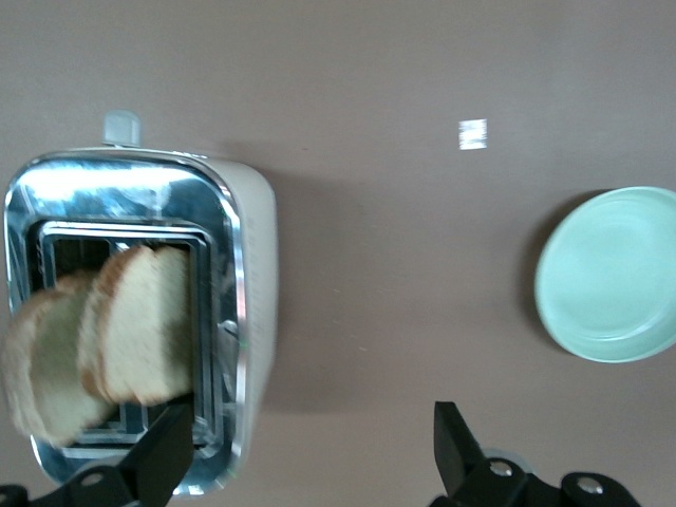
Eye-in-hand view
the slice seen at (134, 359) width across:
67 millimetres.
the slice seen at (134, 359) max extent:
96 millimetres.
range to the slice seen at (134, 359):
249 millimetres.
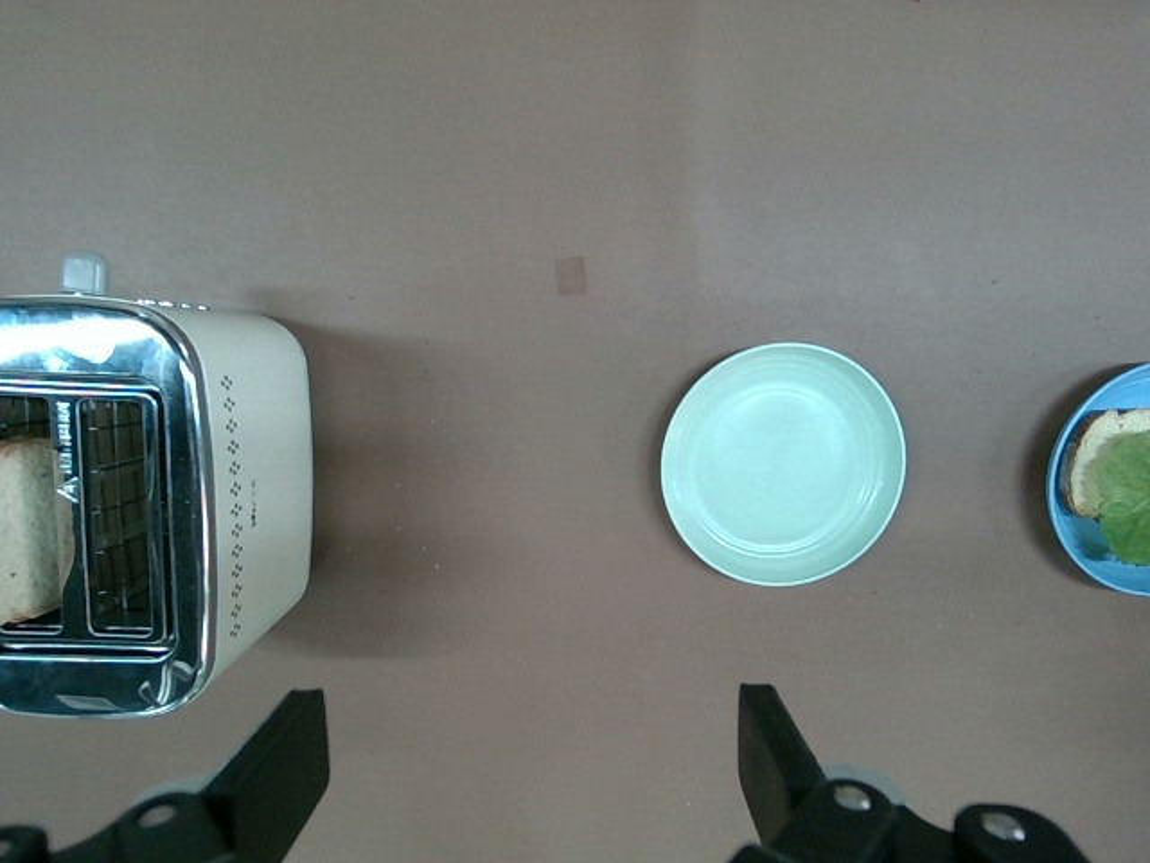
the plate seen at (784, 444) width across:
199 millimetres.
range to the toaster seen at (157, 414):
386 millimetres.
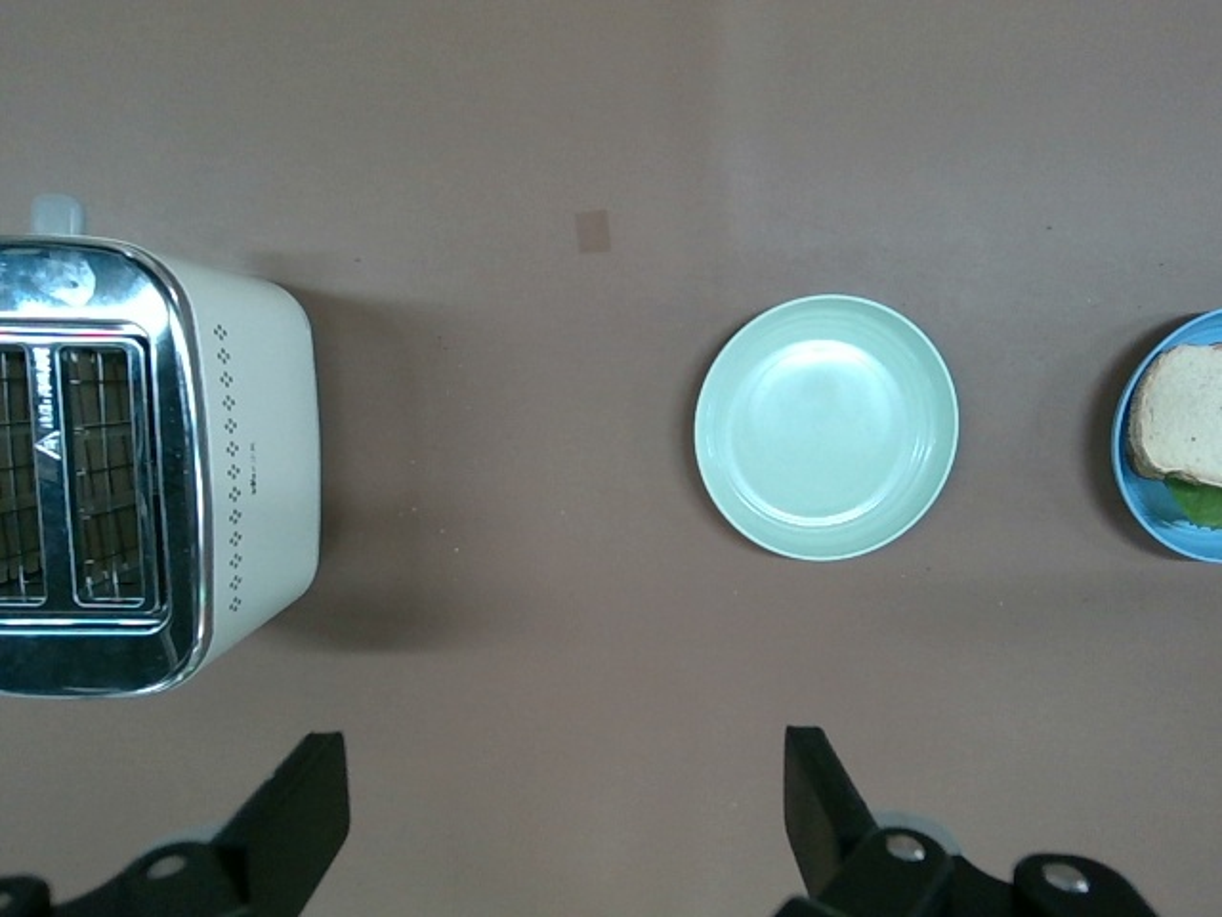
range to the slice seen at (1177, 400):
561 millimetres.
